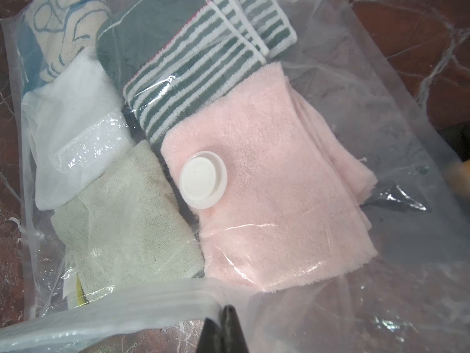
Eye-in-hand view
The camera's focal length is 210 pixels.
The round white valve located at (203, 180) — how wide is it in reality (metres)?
0.038 metres

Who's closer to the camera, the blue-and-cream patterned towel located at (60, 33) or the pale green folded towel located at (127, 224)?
the pale green folded towel

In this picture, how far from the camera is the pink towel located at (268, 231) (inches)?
6.6 inches

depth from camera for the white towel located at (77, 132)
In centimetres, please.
28.3 centimetres

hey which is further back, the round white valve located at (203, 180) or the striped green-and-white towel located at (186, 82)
the striped green-and-white towel

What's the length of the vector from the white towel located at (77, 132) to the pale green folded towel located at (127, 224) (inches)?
5.6 inches

